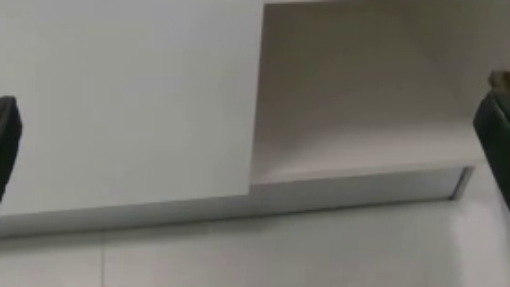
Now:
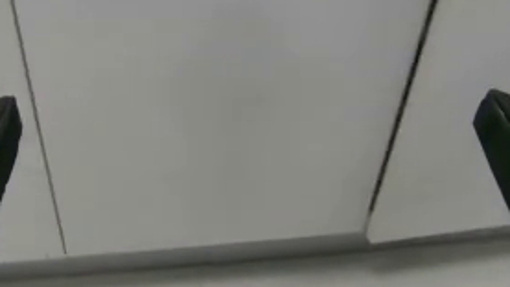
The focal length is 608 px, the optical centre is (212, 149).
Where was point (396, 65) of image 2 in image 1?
[246, 29]
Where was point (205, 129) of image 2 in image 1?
[70, 92]
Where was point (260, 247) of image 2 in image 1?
[160, 213]
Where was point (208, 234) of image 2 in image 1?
[94, 196]
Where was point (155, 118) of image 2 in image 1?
[20, 81]
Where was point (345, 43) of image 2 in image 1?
[190, 7]
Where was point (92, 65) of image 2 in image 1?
out of view
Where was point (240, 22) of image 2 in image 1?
out of view
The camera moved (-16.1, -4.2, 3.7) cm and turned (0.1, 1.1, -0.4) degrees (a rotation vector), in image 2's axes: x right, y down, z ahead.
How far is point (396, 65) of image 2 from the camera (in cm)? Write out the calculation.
Same point in image 1: (246, 29)
Lens distortion: small
Without the rotation = (246, 29) rotated by (-0.1, -1.1, 0.4) degrees = (235, 30)
Shift in x = 235 - 396 = -161 px
Pixels from centre = 235 - 212 = 23 px
Depth = (focal length * move right - pixels from centre * move ahead) / shift = (608 * (-16.1) - 23 * 3.7) / (-161) = (-9788.8 - 85.1) / (-161) = -9873.9 / (-161) = 61.3 cm
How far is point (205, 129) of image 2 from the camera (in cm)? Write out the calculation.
Same point in image 1: (70, 92)
Lens distortion: small
Without the rotation = (70, 92) rotated by (-0.1, -1.1, 0.4) degrees = (58, 92)
Shift in x = 58 - 205 = -147 px
Pixels from centre = 58 - 212 = -154 px
Depth = (focal length * move right - pixels from centre * move ahead) / shift = (608 * (-16.1) - (-154) * 3.7) / (-147) = (-9788.8 - (-569.8)) / (-147) = -9219 / (-147) = 62.7 cm
